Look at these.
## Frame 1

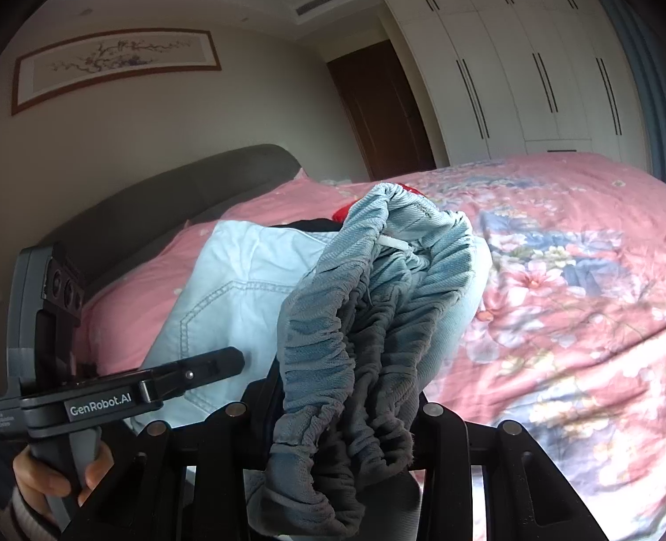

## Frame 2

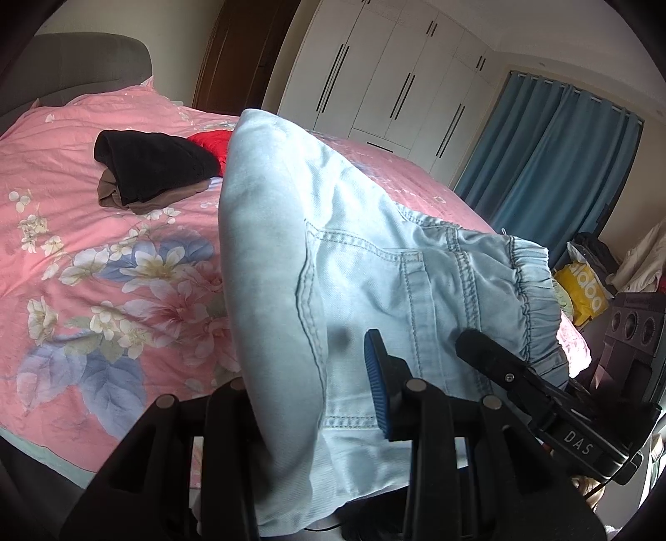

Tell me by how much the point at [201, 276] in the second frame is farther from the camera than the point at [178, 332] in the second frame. 3.0 in
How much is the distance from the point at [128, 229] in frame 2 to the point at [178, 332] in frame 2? 9.5 in
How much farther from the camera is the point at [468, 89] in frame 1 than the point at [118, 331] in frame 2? 60.9 in
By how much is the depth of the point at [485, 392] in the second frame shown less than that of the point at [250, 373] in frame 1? 1.4 in
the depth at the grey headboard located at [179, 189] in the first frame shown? 41.6 in
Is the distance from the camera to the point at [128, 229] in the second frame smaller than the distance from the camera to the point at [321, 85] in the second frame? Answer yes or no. yes
